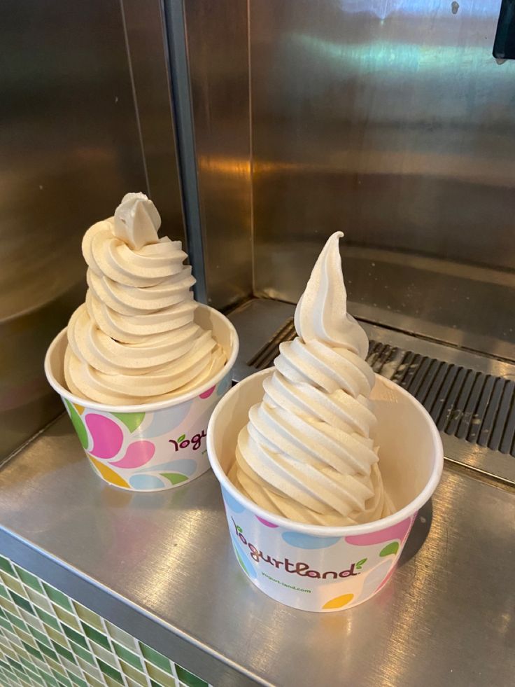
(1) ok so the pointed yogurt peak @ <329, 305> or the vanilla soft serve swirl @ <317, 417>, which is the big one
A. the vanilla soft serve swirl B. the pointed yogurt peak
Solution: A.
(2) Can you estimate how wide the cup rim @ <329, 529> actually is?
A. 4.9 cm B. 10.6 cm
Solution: B.
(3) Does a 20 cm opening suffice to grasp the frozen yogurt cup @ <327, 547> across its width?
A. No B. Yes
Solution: B.
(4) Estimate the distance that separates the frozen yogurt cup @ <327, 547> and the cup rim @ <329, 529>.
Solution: 1.5 cm
